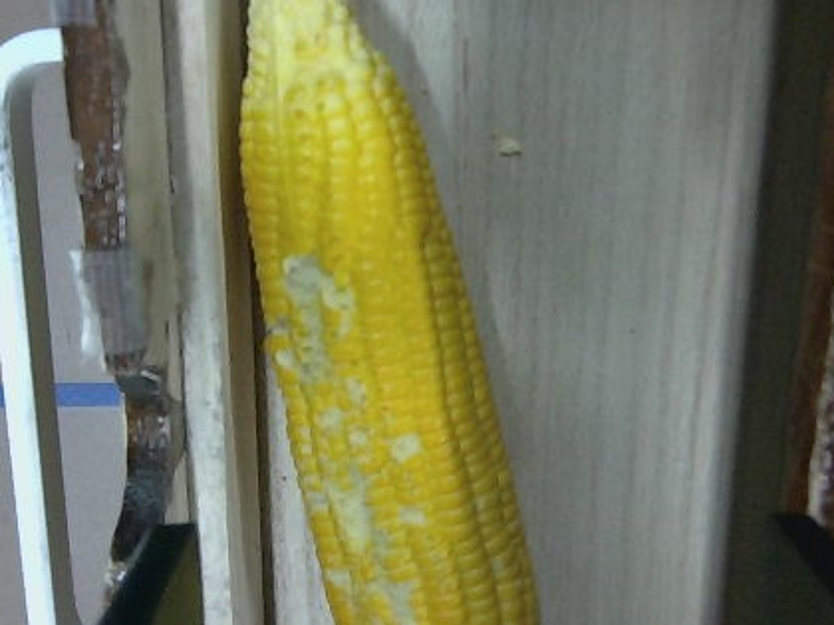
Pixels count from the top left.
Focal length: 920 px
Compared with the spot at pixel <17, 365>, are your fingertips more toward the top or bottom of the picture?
bottom
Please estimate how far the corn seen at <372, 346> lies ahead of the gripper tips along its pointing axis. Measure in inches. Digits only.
1.0
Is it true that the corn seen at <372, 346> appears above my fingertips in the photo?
yes
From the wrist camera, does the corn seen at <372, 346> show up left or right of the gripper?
left
